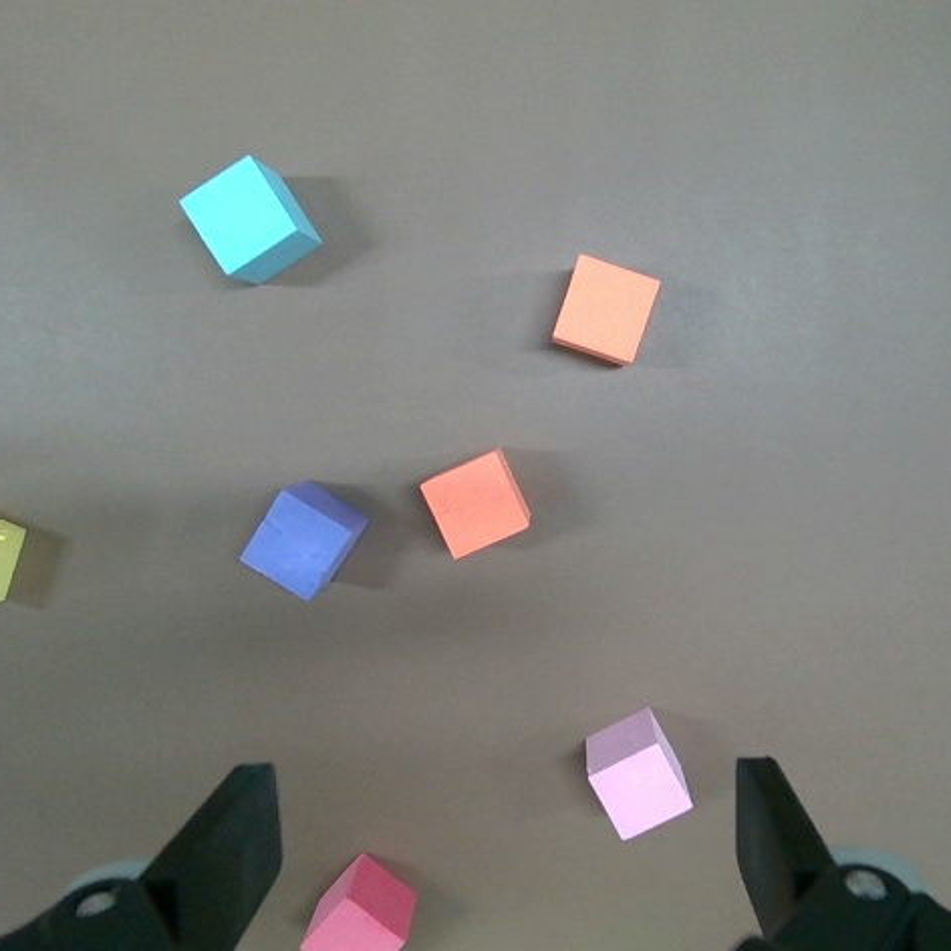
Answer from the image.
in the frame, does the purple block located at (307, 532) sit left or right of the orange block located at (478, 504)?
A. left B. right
A.
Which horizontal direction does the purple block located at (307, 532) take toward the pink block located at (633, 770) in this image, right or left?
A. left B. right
B.
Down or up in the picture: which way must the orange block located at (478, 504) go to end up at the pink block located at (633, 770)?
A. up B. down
B.
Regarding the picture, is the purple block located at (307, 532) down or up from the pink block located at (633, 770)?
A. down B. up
B.
